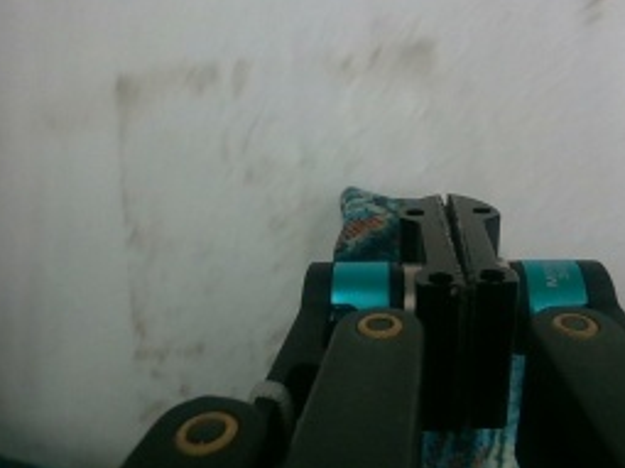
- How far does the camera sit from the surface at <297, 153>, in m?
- 0.12m.
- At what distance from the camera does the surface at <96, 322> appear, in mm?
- 118mm.
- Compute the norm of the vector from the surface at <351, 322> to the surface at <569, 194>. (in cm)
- 7cm.
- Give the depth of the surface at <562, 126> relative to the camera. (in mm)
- 120mm.
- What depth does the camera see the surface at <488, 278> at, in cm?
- 8cm.
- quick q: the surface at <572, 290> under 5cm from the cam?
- No.
